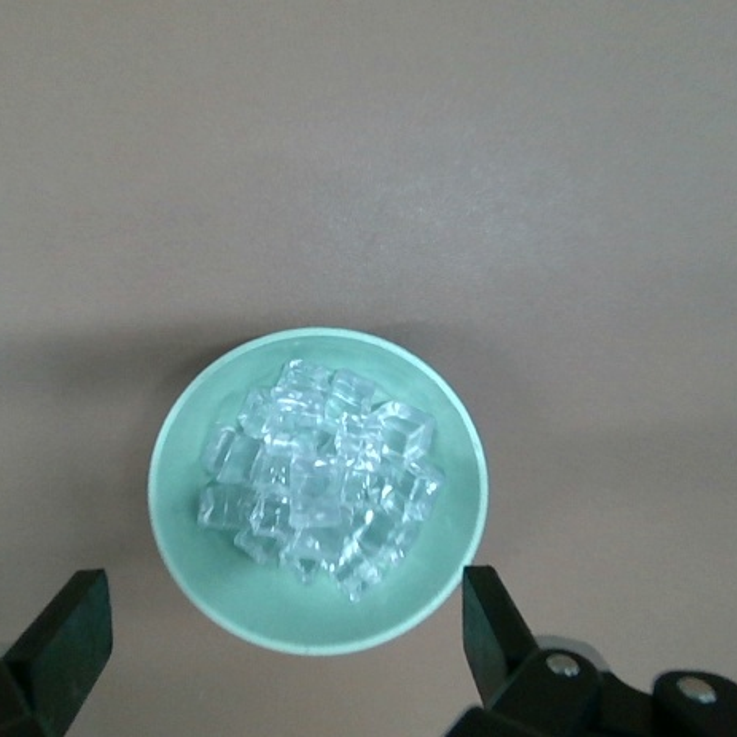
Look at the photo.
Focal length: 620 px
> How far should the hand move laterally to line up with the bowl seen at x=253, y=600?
Left by 20 mm.
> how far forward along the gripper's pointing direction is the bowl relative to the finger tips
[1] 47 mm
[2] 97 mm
[2]
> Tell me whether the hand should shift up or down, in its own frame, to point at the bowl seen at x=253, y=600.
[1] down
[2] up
[1]
